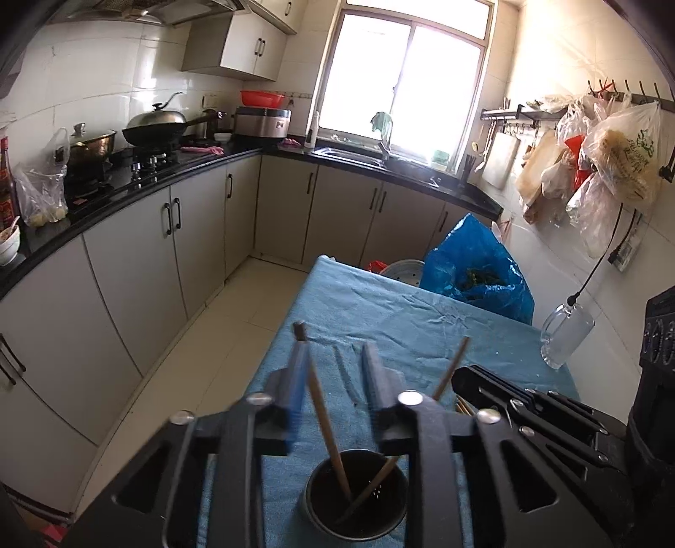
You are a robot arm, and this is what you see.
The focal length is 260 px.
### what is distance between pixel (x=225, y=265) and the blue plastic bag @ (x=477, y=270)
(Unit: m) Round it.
The Euclidean distance from pixel (x=225, y=265) to the blue plastic bag @ (x=477, y=270) measures 1.3 m.

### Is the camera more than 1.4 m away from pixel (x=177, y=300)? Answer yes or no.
No

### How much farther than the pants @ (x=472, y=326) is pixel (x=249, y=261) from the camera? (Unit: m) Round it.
I can't see the pants here.

